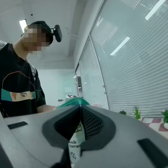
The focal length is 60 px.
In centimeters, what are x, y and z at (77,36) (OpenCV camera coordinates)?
(-25.0, -183.8, 191.8)

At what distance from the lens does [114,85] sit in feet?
2.257

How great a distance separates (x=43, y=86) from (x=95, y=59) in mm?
2352

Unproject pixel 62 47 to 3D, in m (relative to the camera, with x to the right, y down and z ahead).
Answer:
(-1.003, -1.648, 2.304)

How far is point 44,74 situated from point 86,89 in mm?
2053

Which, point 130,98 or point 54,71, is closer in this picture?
point 130,98

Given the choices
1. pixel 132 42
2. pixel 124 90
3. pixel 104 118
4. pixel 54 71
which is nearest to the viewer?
pixel 104 118

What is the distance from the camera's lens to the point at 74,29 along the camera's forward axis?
162.2 centimetres

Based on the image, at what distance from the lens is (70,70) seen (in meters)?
2.790

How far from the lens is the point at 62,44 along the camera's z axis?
2.160 meters

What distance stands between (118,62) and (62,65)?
2.635 meters

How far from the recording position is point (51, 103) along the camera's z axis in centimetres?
225.6

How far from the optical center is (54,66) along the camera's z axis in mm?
2575

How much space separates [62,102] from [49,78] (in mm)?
1204

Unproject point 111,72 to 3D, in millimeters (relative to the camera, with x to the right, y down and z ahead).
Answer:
(350, -139, 722)

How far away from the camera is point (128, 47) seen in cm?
43.8

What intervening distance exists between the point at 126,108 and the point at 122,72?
0.387 m

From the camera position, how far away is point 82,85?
1.935m

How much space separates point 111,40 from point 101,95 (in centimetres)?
81.2

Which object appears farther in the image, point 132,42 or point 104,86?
point 104,86

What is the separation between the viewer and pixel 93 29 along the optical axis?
0.940 meters

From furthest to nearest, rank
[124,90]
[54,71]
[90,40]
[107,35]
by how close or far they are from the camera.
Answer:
1. [54,71]
2. [90,40]
3. [107,35]
4. [124,90]

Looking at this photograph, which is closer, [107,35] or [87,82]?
[107,35]
